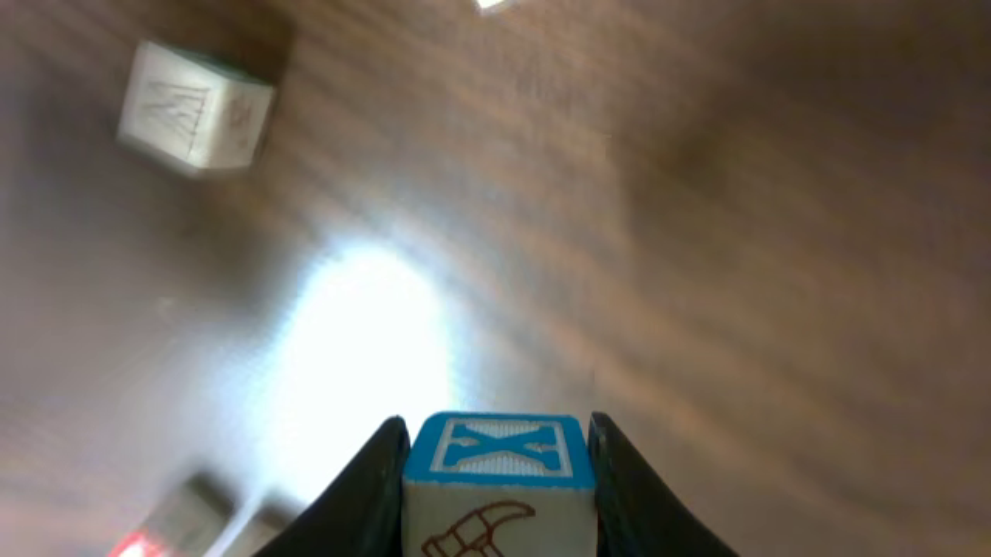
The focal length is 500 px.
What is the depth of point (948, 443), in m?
0.179
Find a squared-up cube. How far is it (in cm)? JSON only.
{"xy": [497, 474], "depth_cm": 7.8}
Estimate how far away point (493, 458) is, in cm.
8.3
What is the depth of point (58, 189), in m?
0.203
